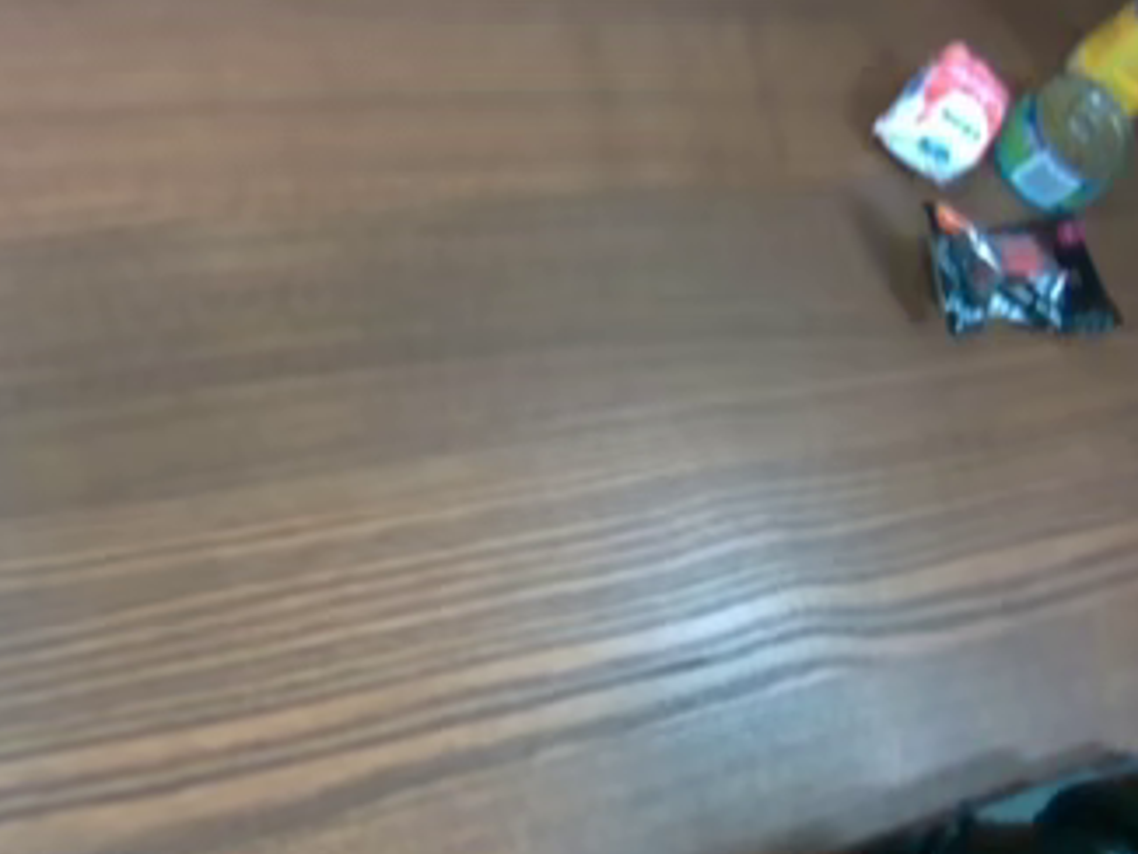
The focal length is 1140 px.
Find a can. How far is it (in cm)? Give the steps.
Location: (1066, 131)
Opposite edges: (1017, 190), (1111, 96)
Span in the image = sqrt((1111 - 1017)^2 + (190 - 96)^2) = 133 px
Actual span: about 7.9 cm
Depth = focal length * actual span / span in the image = 1140 * 7.9 / 133 = 67.7 cm
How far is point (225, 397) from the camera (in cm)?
48.9
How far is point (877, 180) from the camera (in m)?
0.639
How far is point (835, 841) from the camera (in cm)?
53.4
